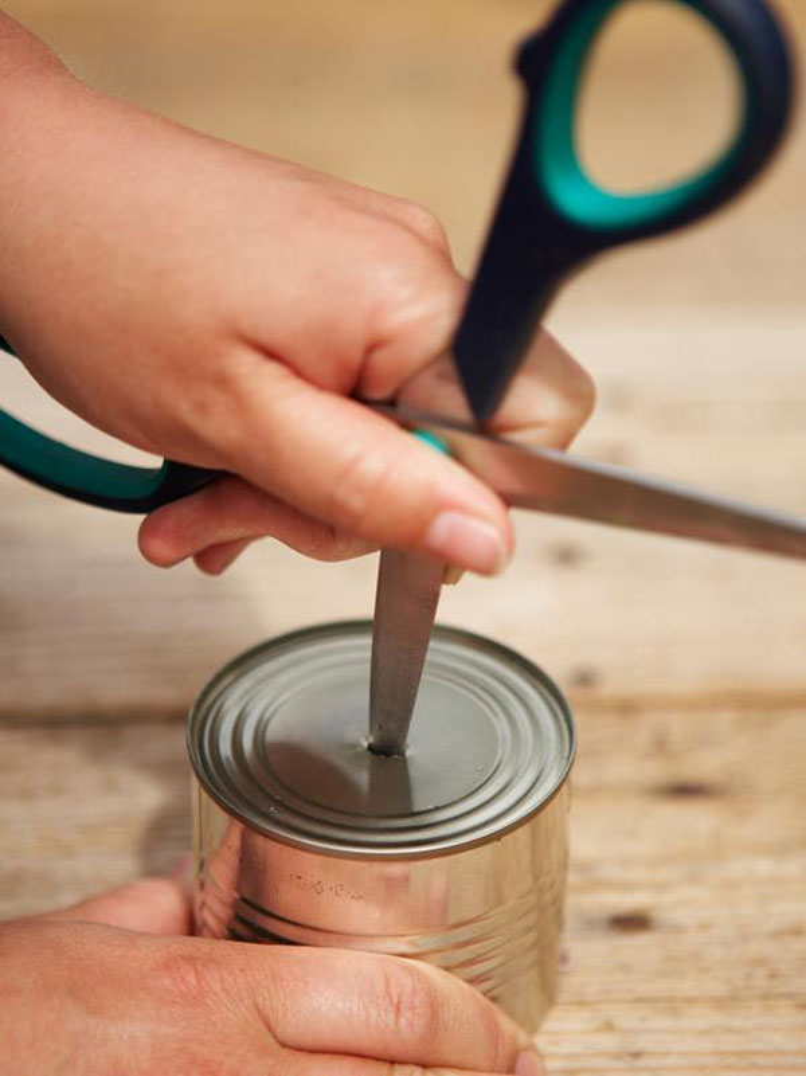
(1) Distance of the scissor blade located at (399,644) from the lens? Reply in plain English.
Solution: 15.7 inches from the camera.
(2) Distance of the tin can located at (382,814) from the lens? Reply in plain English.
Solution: 15.5 inches from the camera.
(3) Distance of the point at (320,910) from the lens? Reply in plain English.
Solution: 15.5 inches from the camera.
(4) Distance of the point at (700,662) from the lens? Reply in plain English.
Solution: 20.7 inches from the camera.
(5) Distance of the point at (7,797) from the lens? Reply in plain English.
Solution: 18.9 inches from the camera.
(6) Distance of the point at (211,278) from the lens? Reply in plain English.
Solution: 14.0 inches from the camera.
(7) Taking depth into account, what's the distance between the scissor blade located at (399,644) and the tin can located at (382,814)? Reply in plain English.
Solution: My estimate is 1.2 inches.
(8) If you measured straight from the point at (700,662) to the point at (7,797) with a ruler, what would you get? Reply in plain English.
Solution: Roughly 6.5 inches.
